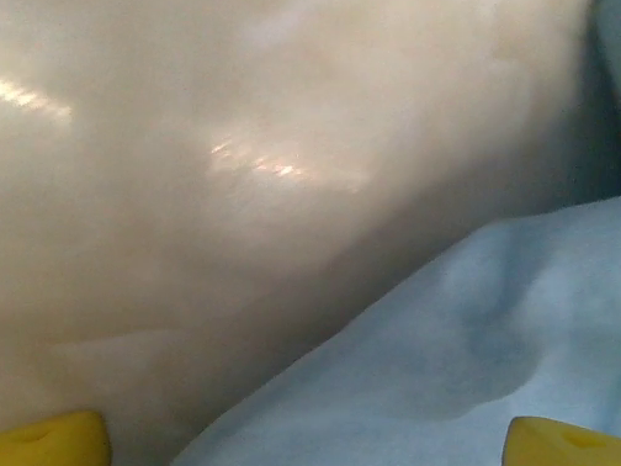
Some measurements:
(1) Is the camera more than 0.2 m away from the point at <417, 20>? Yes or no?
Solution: no
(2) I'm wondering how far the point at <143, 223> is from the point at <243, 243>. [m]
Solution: about 0.018 m
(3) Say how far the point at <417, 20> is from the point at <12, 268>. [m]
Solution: about 0.080 m
